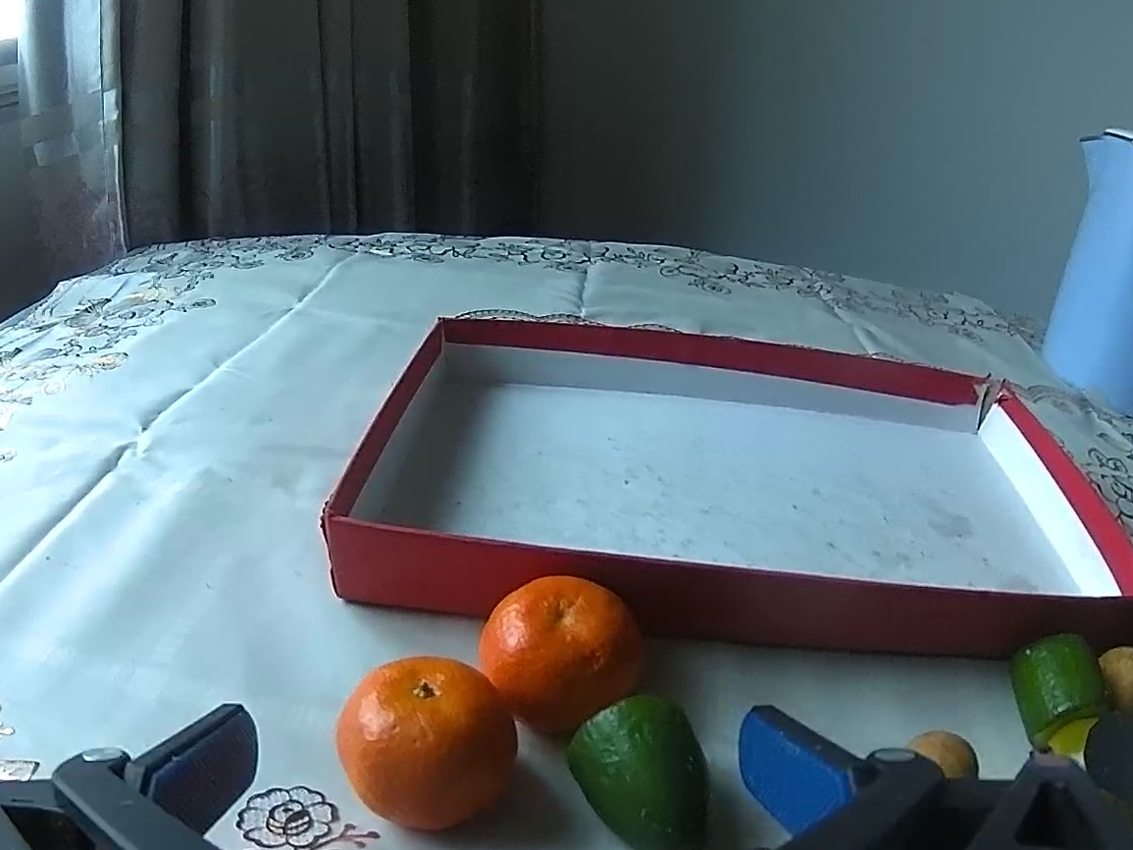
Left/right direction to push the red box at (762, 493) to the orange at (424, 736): left.
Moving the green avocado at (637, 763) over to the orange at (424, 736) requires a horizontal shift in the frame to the left.
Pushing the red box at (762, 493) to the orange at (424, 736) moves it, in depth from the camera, closer
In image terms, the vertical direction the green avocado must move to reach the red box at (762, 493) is up.
